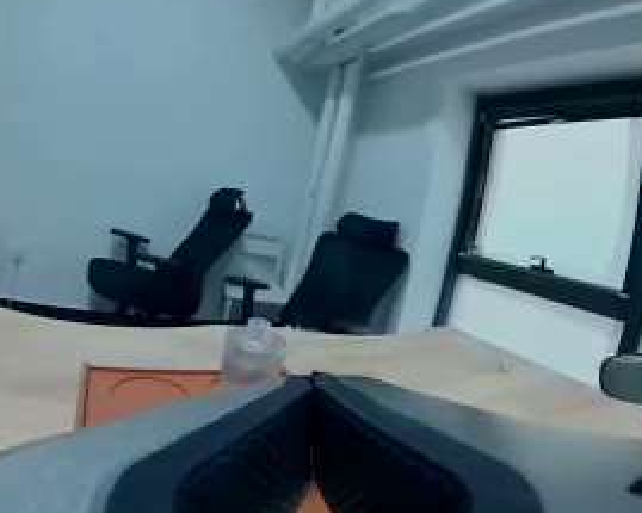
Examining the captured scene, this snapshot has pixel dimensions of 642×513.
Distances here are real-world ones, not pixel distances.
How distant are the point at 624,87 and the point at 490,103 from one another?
69.1cm

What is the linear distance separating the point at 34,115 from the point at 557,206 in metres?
2.717

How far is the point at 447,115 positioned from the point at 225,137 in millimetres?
1349

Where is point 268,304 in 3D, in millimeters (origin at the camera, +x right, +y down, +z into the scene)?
(-307, 287, 2131)

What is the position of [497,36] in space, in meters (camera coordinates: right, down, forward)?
(0.838, -0.984, 1.393)

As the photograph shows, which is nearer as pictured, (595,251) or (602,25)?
(602,25)

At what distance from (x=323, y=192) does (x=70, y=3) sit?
1.902 meters

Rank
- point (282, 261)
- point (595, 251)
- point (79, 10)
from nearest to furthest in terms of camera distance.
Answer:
point (595, 251), point (79, 10), point (282, 261)

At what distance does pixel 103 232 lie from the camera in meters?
1.931

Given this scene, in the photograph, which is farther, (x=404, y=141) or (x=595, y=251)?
(x=404, y=141)

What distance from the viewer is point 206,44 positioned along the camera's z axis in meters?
1.960

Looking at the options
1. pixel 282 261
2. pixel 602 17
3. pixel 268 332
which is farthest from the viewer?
pixel 282 261

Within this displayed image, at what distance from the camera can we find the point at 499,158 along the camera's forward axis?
1737mm

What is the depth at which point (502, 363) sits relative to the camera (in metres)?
0.885

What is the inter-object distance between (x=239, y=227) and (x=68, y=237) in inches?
41.02

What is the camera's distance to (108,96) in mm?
1749

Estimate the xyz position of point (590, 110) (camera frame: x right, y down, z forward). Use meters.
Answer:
(1.190, -0.589, 1.298)

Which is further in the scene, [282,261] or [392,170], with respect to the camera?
[282,261]

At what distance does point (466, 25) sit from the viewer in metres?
1.467

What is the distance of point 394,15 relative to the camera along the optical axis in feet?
4.767

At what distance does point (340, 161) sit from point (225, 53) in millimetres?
1036

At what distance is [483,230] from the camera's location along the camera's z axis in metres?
1.811

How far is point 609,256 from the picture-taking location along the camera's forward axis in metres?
1.272
